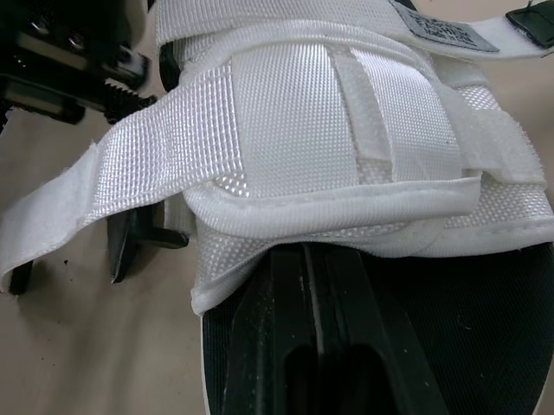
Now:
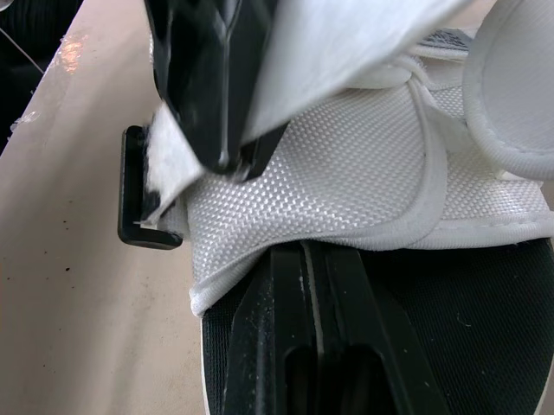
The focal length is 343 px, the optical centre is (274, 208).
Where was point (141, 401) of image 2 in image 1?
[141, 397]
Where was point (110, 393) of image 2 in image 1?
[109, 388]
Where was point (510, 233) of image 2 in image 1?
[513, 239]
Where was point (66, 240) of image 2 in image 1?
hidden
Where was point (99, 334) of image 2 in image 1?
[98, 328]
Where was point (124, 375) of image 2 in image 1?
[123, 370]
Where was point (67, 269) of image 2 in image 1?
[66, 261]
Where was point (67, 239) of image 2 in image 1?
hidden
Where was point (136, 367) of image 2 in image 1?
[135, 363]
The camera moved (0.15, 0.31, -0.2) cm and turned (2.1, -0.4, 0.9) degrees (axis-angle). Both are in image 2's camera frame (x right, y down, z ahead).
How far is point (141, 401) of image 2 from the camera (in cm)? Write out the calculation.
Same point in image 1: (141, 397)
Lens distortion: small
Corrected for the turn = (141, 397) rotated by (-2.1, 0.4, -0.9) degrees = (144, 415)
Shift in y = 415 − 401 = 14 px
Pixels from centre = 415 − 208 = 207 px
Depth = (focal length × move down − pixels from centre × move ahead) / shift = (343 × 0.31 − 207 × (-0.2)) / 14 = (106.33 − (-41.4)) / 14 = 147.73 / 14 = 10.6 cm
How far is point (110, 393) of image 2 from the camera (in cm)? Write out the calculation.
Same point in image 1: (109, 388)
Lens distortion: small
Corrected for the turn = (109, 388) rotated by (-2.1, 0.4, -0.9) degrees = (112, 406)
Shift in y = 406 − 393 = 13 px
Pixels from centre = 406 − 208 = 198 px
Depth = (focal length × move down − pixels from centre × move ahead) / shift = (343 × 0.31 − 198 × (-0.2)) / 13 = (106.33 − (-39.6)) / 13 = 145.93 / 13 = 11.2 cm
